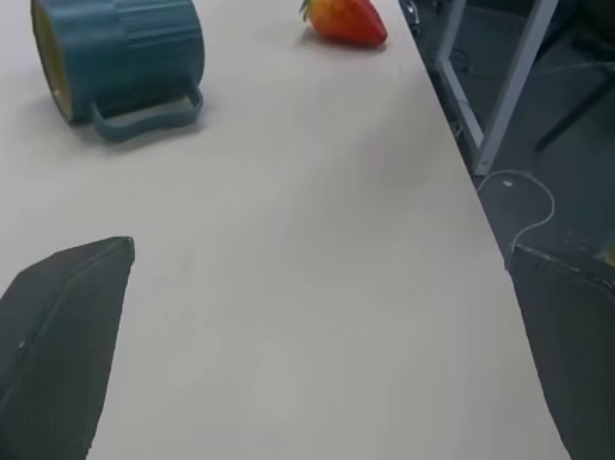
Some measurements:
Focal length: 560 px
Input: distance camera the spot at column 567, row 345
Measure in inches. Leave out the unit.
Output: 3.3
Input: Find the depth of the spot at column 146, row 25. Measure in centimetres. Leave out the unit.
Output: 36.8
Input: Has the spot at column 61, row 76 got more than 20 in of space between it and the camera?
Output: No
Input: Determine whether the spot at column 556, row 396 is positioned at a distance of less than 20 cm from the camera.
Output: Yes
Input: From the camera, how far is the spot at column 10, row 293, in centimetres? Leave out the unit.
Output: 7.2
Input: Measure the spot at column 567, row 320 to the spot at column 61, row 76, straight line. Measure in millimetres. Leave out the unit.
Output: 365
